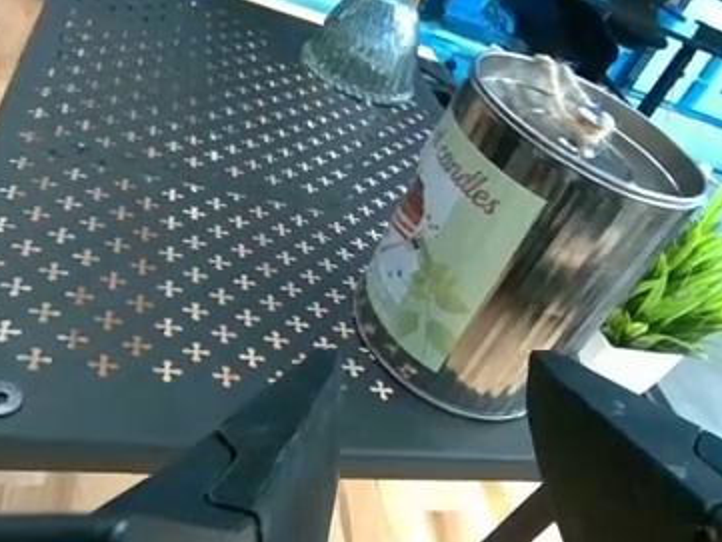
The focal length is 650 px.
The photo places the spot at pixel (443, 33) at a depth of 3546 millimetres.
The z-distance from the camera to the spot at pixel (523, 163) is 159 millimetres.
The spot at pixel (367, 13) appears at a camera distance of 351 millimetres.
